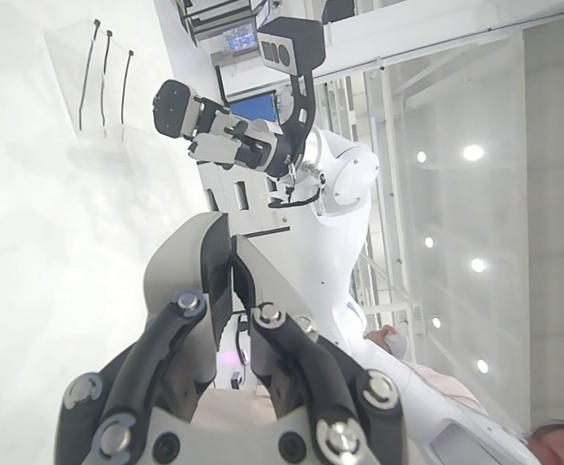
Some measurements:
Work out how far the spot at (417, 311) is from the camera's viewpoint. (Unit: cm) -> The camera is 490.5 cm from the spot at (417, 311).
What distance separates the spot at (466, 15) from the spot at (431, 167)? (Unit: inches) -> I get 66.8 in.
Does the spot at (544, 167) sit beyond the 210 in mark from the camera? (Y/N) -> N.
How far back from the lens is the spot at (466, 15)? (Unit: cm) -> It's roughly 264.4 cm from the lens.
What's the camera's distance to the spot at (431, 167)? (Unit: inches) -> 158.1 in from the camera.
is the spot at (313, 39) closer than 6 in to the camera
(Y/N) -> N.
